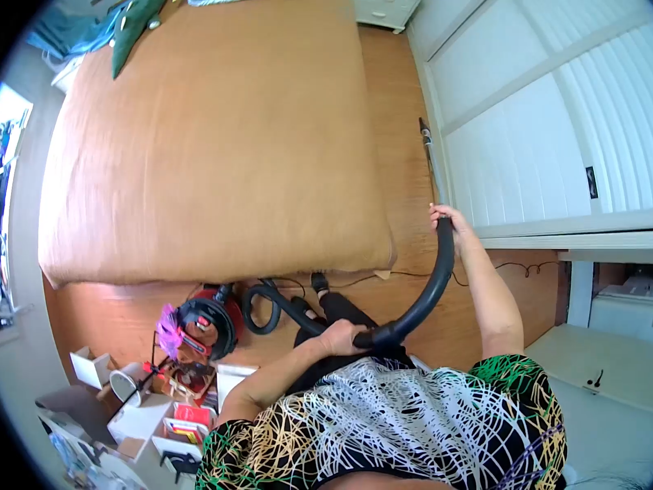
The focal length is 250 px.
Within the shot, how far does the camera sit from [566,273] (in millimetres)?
1751

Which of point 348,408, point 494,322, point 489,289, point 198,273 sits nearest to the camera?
point 348,408

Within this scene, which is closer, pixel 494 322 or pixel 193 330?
pixel 494 322

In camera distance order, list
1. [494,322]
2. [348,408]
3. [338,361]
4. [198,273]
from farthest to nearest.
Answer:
[198,273], [338,361], [494,322], [348,408]

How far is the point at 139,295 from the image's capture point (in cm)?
124.7

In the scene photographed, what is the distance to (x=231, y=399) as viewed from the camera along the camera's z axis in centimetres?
36.0

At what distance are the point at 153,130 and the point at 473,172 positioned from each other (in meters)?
1.610

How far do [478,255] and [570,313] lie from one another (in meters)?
3.145

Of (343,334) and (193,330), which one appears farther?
(193,330)

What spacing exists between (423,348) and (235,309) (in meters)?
1.553

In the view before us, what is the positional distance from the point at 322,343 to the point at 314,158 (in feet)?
2.012

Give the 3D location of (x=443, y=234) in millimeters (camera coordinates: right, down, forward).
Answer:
(247, -22, 492)

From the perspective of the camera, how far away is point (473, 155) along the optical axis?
1.165m

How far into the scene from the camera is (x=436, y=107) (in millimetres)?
1414

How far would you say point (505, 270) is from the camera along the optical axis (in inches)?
70.03

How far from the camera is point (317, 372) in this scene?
1.688 feet

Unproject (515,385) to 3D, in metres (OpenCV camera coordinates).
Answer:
(0.212, 0.166, 0.192)

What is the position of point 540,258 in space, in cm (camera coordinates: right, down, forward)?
(194.0, 13.0, 166.5)

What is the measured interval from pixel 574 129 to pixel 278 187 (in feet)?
3.798

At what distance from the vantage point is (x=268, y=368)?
44.0 centimetres

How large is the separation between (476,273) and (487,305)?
0.073 m

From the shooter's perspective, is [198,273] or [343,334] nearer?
[343,334]

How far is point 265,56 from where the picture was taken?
2.929 ft
